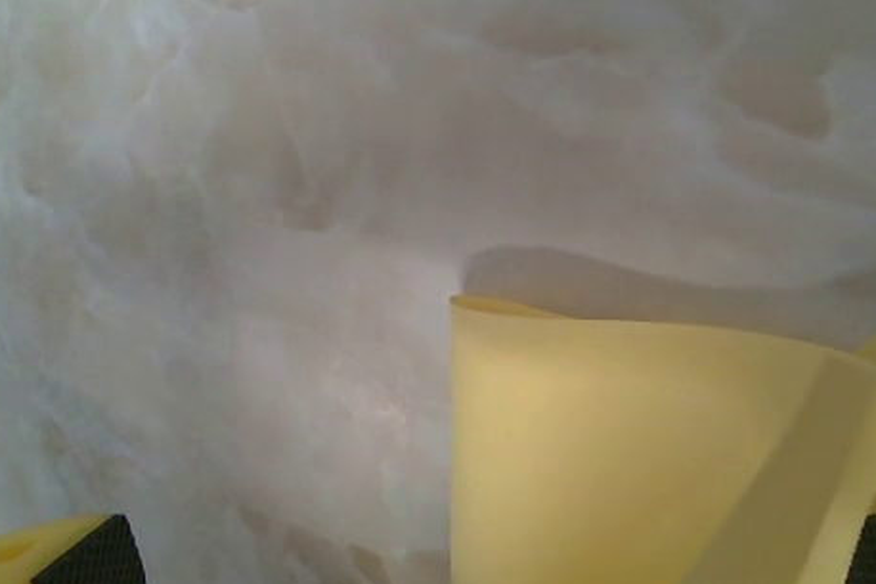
Input: right of the claw: the paper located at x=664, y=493? Write 1 for yes and 0 for no.
Output: 1
Input: Where along the depth axis is the paper, counting from the camera?
Output: 4 inches
